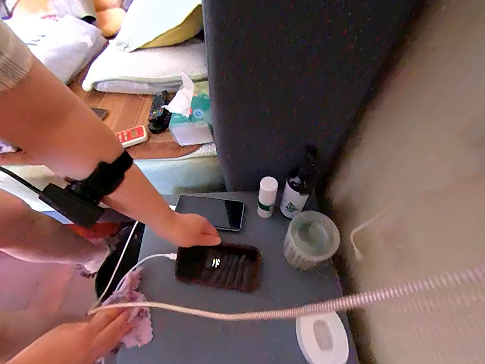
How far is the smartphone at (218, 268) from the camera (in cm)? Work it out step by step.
Edges: (176, 257), (260, 269)
Real span parallel to the image plane ≈ 16.8 cm
Span in the image = √((260 - 176)² + (269 - 257)²) = 85 px
Focal length ≈ 220 px
Depth = focal length · real span / span in the image = 220 · 16.8 / 85 = 43.5 cm
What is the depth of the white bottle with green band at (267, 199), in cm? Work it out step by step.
Edges: (270, 176), (264, 218)
Real span parallel to the image plane ≈ 8.8 cm
Span in the image = √((270 - 264)² + (218 - 176)²) = 42 px
Depth = focal length · real span / span in the image = 220 · 8.8 / 42 = 46.1 cm
